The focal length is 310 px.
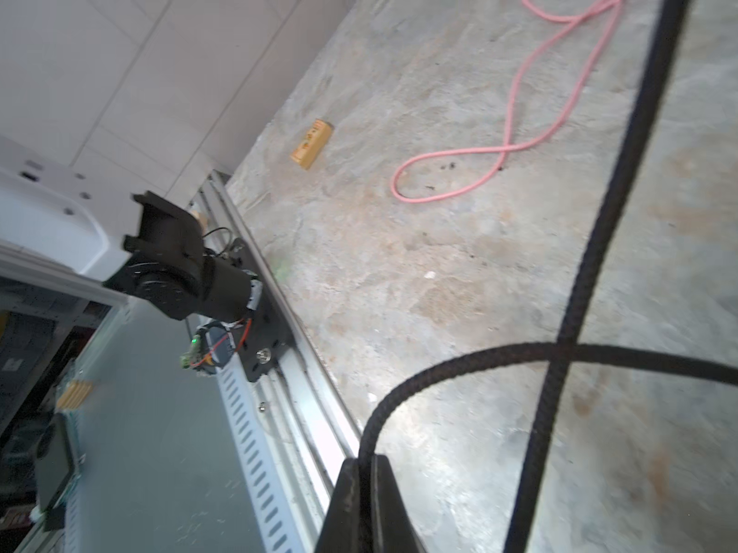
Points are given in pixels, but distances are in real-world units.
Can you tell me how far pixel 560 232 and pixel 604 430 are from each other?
0.124 meters

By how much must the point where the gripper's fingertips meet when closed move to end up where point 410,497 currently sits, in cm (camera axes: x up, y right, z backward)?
(-9.4, 3.2, -12.7)

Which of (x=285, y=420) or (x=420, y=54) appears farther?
(x=420, y=54)

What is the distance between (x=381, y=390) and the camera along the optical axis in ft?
0.849

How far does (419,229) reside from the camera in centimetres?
29.5

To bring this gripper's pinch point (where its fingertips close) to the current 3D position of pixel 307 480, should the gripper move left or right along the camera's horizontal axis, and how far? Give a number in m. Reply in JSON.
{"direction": "left", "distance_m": 0.052}

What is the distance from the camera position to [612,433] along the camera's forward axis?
173 mm

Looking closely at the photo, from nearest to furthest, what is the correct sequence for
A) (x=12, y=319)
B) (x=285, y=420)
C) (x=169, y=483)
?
(x=285, y=420)
(x=169, y=483)
(x=12, y=319)

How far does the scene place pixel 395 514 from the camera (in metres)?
0.066

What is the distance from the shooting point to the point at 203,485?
1.058ft

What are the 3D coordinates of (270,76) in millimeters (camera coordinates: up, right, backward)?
(320, -172, -555)

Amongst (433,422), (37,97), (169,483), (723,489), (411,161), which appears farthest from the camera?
(37,97)

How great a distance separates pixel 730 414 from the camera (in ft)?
0.504

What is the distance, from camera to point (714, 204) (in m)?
0.188

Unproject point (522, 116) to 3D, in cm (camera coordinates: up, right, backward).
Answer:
(12.7, 13.1, -27.7)

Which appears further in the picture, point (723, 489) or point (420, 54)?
point (420, 54)

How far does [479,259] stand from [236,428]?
296 mm

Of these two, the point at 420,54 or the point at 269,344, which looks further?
the point at 420,54

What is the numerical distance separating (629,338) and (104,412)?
699mm

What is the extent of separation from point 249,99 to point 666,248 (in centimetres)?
59.9

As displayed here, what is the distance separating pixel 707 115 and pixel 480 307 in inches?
6.93

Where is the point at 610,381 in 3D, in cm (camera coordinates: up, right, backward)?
(-5.9, 14.3, -18.3)

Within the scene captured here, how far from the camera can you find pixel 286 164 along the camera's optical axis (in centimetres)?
46.1

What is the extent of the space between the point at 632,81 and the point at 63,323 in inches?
91.05

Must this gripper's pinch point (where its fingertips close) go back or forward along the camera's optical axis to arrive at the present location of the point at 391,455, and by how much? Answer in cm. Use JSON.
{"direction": "forward", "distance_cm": 14.5}

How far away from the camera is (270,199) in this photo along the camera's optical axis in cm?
45.3

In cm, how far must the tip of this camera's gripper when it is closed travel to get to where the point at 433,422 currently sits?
15.3
